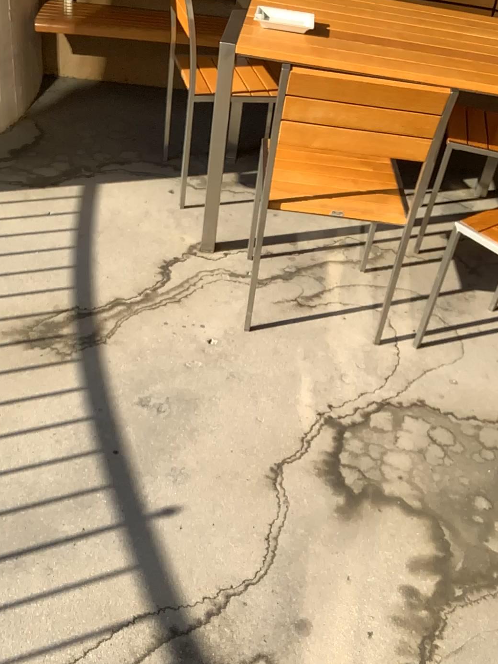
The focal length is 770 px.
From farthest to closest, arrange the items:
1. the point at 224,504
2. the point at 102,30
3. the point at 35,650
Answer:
the point at 102,30, the point at 224,504, the point at 35,650

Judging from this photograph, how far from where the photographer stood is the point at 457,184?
346cm

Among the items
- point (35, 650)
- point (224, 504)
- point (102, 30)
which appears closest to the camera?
point (35, 650)

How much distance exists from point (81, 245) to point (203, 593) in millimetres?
1502

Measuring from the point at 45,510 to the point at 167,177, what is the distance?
72.7 inches

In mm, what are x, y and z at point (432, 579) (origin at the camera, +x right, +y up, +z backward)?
(436, -586, -1787)

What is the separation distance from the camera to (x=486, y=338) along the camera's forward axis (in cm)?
263

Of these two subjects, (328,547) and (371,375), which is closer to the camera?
(328,547)

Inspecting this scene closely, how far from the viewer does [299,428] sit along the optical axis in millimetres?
2151

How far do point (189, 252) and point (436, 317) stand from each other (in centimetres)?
92

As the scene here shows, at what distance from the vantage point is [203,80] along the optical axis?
2.92 metres

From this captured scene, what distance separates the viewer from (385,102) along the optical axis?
2000 mm

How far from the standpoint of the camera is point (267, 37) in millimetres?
2523

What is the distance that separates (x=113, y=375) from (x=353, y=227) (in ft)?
4.45

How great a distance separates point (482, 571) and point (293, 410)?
683 mm

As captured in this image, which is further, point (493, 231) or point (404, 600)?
point (493, 231)

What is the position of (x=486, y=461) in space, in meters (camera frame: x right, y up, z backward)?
(0.67, -0.36, -2.13)

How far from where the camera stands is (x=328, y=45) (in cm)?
255

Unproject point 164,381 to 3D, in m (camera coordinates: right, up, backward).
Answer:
(-0.25, -0.15, -2.23)

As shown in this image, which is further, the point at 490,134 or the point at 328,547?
the point at 490,134

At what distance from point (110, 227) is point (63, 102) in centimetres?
119

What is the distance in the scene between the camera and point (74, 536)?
176 cm

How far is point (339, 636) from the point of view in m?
1.63
